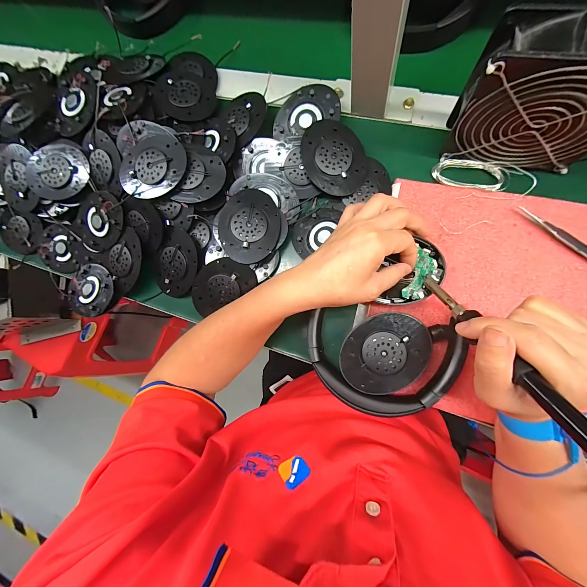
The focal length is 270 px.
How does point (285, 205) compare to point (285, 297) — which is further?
point (285, 205)

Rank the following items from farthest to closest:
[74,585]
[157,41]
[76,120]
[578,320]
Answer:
[157,41], [76,120], [578,320], [74,585]

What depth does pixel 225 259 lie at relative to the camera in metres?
0.311

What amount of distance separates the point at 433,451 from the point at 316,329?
0.237 metres

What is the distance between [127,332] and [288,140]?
1140mm

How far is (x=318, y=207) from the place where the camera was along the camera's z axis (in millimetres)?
323

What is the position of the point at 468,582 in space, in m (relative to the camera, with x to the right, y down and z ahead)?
(0.127, 0.209, 0.194)

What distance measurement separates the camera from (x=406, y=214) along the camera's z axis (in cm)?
24.6

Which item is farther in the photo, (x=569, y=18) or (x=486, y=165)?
(x=486, y=165)

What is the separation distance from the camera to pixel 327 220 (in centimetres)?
31.4

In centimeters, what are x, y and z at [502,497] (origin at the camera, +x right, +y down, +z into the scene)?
(20.6, 20.1, 26.5)

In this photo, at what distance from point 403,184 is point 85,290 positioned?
420mm

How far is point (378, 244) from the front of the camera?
0.727 ft

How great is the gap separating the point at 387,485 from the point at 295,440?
3.65 inches

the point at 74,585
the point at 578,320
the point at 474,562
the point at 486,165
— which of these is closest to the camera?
the point at 74,585

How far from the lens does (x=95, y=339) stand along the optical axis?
0.748m

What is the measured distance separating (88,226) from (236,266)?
21.5 centimetres

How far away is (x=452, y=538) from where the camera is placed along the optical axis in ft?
0.736

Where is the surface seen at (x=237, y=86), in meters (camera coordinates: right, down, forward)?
(-0.073, -0.272, 0.353)

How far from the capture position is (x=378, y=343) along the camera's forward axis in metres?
0.264

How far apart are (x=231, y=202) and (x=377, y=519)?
0.332m

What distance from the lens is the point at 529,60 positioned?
7.26 inches

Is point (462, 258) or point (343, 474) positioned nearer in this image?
point (343, 474)
